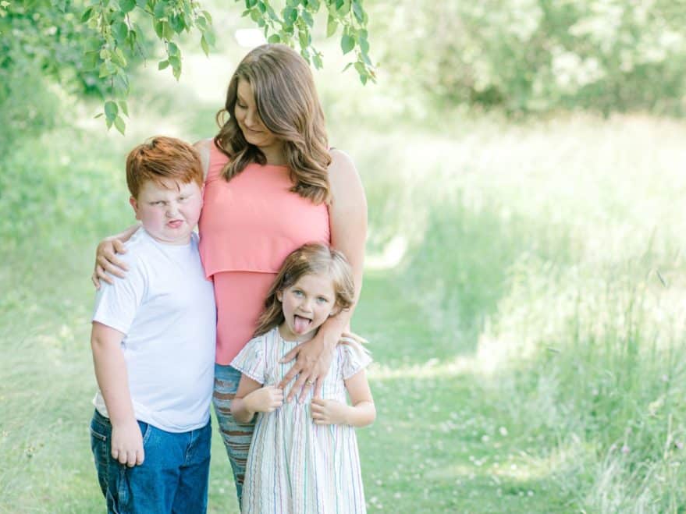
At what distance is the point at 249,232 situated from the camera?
121 inches

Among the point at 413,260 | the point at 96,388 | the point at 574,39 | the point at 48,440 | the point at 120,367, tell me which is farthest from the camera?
the point at 574,39

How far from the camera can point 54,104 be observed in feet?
31.3

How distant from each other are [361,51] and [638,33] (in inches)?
828

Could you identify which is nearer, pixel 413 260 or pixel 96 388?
pixel 96 388

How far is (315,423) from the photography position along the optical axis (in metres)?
3.09

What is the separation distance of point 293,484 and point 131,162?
44.2 inches

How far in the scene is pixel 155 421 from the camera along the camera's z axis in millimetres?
2964

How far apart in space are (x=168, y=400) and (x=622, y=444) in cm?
278

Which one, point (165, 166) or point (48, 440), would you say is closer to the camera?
point (165, 166)

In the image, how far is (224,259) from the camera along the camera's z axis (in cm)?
306

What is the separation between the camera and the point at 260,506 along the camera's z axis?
10.3ft

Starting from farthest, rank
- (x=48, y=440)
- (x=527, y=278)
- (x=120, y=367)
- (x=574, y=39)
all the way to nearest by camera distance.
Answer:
(x=574, y=39), (x=527, y=278), (x=48, y=440), (x=120, y=367)

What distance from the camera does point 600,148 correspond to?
11.9 m

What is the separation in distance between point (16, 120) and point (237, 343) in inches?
257

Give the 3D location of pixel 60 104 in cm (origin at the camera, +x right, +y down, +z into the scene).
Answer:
(-300, -162, 1045)

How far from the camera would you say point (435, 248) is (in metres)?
9.90

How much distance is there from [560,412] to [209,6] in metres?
25.6

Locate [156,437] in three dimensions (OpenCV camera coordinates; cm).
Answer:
(-56, 55, 297)

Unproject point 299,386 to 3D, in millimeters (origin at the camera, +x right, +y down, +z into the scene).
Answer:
(-137, 408, 3077)

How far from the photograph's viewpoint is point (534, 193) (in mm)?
9171

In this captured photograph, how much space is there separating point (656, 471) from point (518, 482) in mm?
943

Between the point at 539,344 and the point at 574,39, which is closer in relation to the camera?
the point at 539,344
